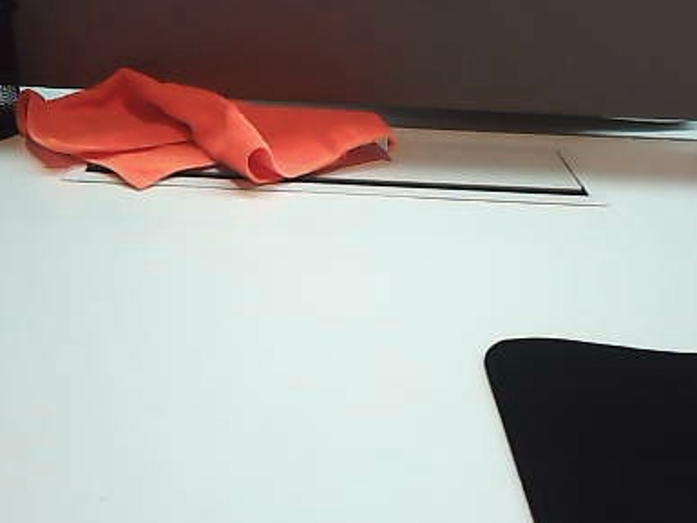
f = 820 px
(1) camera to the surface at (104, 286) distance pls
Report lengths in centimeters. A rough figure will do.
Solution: 46 cm.
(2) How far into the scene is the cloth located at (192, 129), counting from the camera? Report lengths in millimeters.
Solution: 639 mm.
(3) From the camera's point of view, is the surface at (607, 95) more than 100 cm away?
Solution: No.
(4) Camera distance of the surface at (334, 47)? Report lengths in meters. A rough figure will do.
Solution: 0.69 m.
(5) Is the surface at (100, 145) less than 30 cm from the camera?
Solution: No.
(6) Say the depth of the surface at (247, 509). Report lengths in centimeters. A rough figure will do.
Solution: 32 cm.
